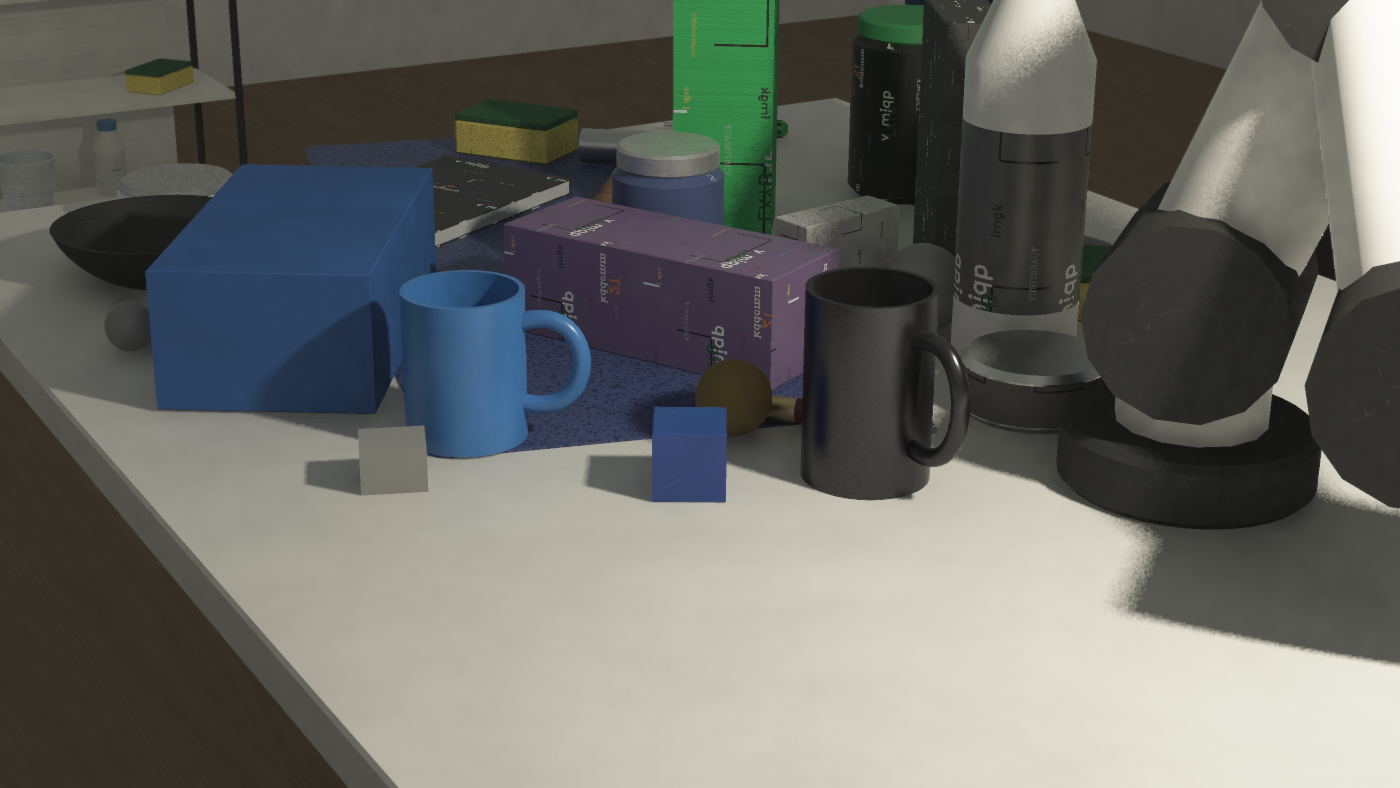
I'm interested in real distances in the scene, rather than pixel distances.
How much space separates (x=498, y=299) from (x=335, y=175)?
24.0 cm

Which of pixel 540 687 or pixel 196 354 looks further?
pixel 196 354

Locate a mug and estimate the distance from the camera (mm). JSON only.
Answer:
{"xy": [875, 384], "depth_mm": 1114}

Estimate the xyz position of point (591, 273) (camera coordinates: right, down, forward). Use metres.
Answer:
(-0.066, -0.073, 1.327)

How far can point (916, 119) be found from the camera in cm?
162.1

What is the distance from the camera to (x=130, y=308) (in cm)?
132.5

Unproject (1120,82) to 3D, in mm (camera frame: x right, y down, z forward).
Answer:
(966, -715, 5003)

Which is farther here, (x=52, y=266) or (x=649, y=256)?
(x=52, y=266)

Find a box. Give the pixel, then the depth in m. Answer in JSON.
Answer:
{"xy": [290, 290], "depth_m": 1.215}

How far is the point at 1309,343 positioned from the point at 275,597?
0.688 m

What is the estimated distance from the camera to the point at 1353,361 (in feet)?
3.040

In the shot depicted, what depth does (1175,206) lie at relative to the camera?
1.093 meters

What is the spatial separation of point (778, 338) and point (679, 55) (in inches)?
12.64

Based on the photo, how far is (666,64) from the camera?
514.1 cm

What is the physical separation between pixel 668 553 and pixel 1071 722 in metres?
0.238

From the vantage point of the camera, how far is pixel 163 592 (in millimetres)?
2531

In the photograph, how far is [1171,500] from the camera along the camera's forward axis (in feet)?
3.610

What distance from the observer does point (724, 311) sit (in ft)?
4.196

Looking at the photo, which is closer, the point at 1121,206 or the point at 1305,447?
the point at 1305,447
